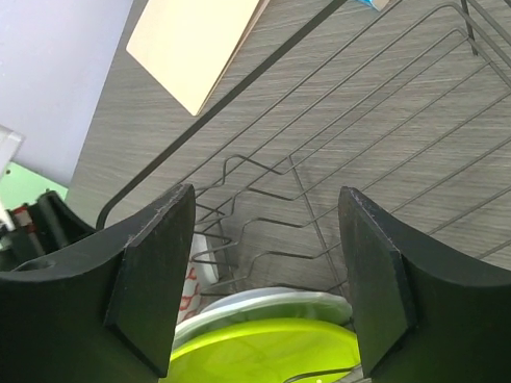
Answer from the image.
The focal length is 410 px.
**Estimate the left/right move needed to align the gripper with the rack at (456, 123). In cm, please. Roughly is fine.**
right 15

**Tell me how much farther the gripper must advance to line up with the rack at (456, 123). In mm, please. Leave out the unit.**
148

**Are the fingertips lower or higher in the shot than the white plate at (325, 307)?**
Higher

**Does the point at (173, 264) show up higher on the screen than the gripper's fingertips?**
No

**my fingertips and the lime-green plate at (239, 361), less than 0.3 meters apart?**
Yes

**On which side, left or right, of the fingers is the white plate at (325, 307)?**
right

